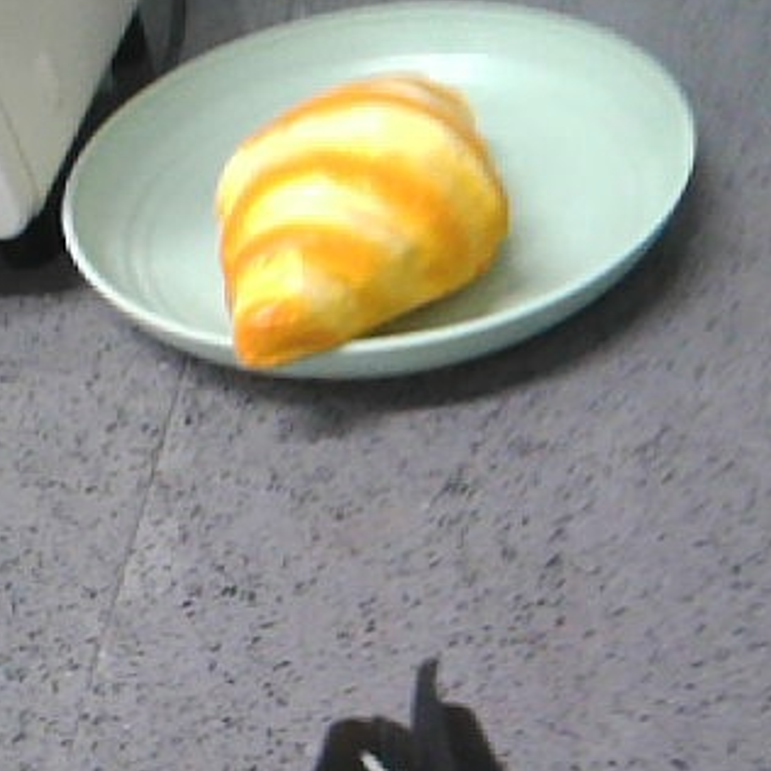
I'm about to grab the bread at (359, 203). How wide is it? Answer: 7.7 cm.
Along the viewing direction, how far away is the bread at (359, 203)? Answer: 30.7 cm.
